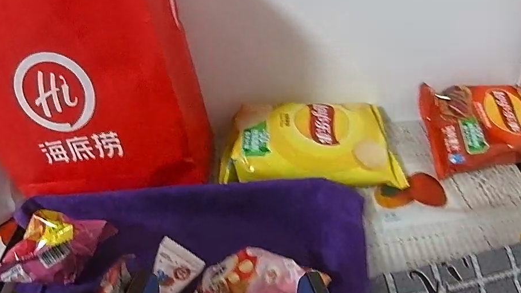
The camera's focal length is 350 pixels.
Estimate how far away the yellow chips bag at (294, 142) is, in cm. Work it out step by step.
True span ≈ 16.8 cm
Endpoints: (229, 140), (389, 147)
Span in pixels = √((389 - 229)² + (147 - 140)²) = 160 px
Distance from the camera = focal length · true span / span in pixels = 350 · 16.8 / 160 = 36.8 cm
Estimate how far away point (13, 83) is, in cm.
26.9
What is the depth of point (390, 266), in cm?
27.7
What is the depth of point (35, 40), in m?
0.24
